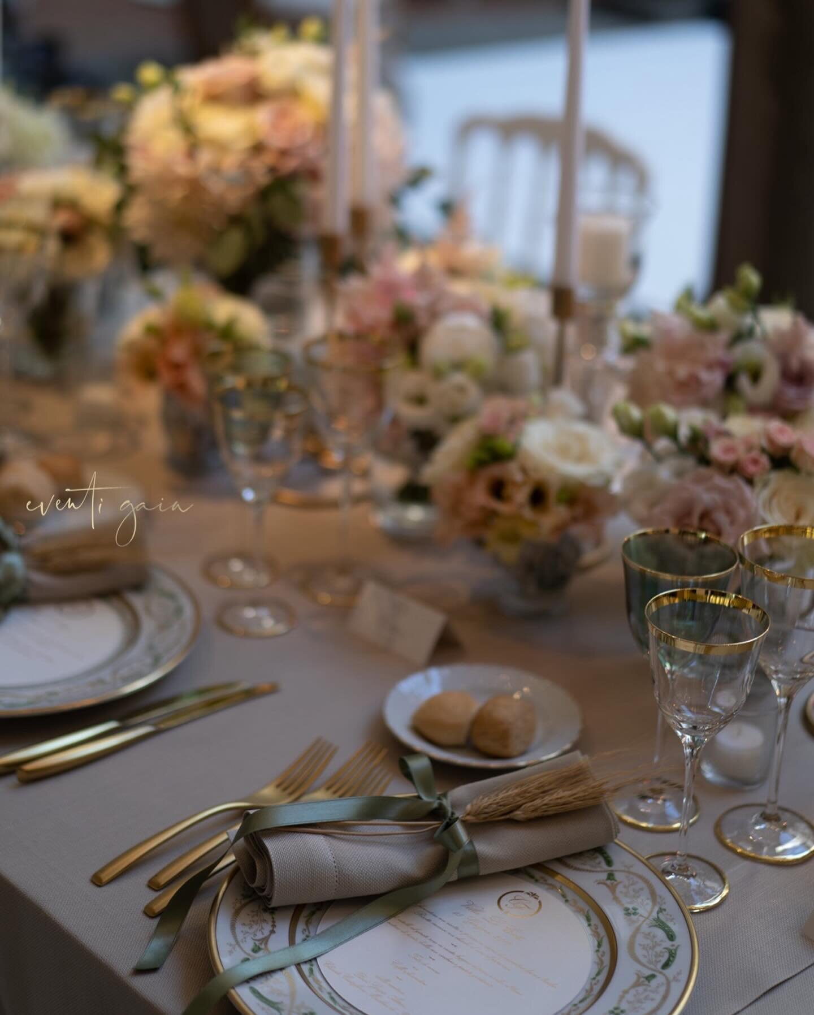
Operator: What's the range from the camera to the white dinner plate at (x=483, y=688)? Answer in a sentence.
Robot: In this image, the depth of the white dinner plate at (x=483, y=688) is roughly 1.216 m.
Operator: Before I go further, how long is the beige linen napkin at (x=408, y=849)? Answer in a sentence.
Robot: At full length, the beige linen napkin at (x=408, y=849) measures close to 0.212 m.
Operator: Tell me how far it is between the white dinner plate at (x=483, y=688) and the gold fork at (x=337, y=787). Answer in a sentence.
Robot: Between the white dinner plate at (x=483, y=688) and the gold fork at (x=337, y=787), the distance is 0.151 m.
